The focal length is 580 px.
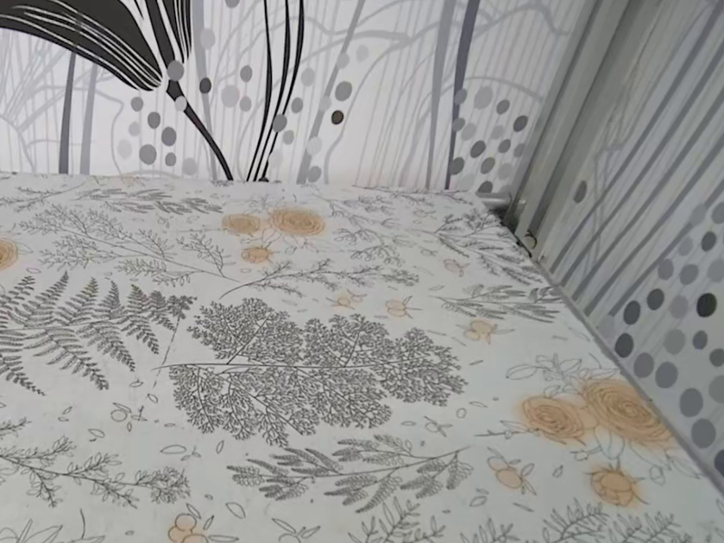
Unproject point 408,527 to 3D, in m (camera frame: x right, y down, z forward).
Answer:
(0.018, 0.096, 0.241)

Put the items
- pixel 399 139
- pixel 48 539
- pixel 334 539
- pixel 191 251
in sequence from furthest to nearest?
pixel 399 139 → pixel 191 251 → pixel 334 539 → pixel 48 539

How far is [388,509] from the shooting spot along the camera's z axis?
0.806ft

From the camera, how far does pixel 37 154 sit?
0.419 m

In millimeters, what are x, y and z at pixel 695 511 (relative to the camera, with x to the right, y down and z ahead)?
(133, 96, 290)

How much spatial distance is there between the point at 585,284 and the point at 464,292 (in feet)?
0.450

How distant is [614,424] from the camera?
32.5 centimetres

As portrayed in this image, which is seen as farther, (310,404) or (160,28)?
(160,28)

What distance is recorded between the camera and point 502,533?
252 millimetres

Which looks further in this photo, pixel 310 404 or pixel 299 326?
pixel 299 326

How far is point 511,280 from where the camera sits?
16.53 inches

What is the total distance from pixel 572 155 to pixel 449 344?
0.225 meters

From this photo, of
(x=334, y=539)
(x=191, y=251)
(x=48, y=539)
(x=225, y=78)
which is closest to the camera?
(x=48, y=539)

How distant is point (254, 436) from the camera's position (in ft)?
0.845

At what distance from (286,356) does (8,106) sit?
290 millimetres

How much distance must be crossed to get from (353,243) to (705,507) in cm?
22.3

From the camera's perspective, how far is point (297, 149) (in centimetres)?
48.1

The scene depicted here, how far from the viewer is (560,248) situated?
523mm

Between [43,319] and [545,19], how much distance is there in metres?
0.397

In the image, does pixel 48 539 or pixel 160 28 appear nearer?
pixel 48 539

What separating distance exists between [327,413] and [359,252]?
150 millimetres

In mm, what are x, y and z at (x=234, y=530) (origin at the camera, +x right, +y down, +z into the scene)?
(-48, 94, 215)

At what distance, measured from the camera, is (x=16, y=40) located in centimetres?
38.3
